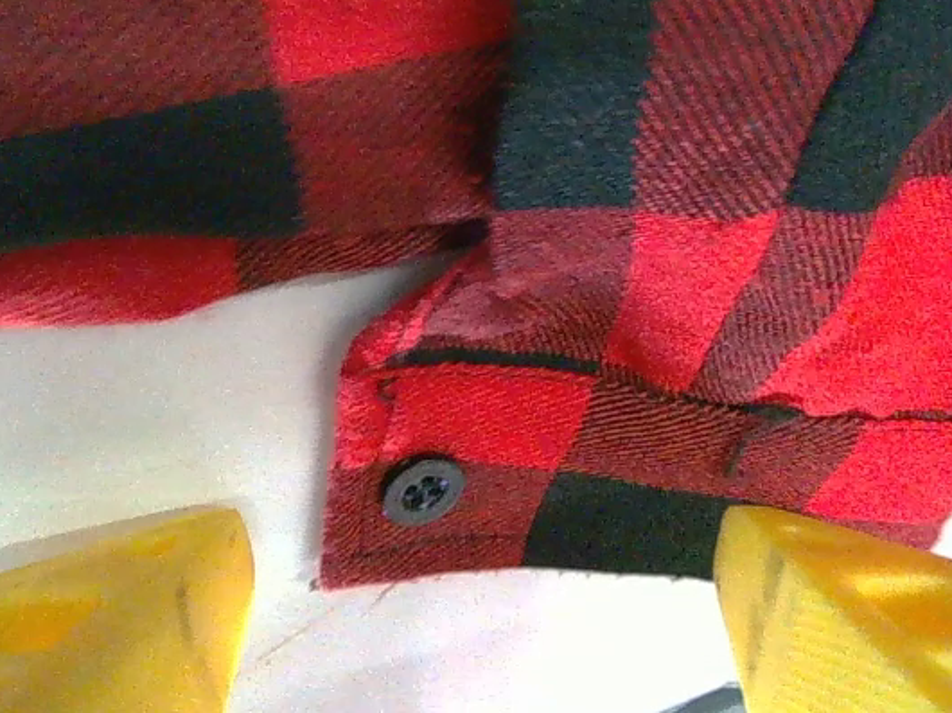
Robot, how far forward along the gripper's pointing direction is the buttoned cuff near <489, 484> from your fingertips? Only counting the approach direction, the buttoned cuff near <489, 484> is forward of the fingertip plane by 11 mm.
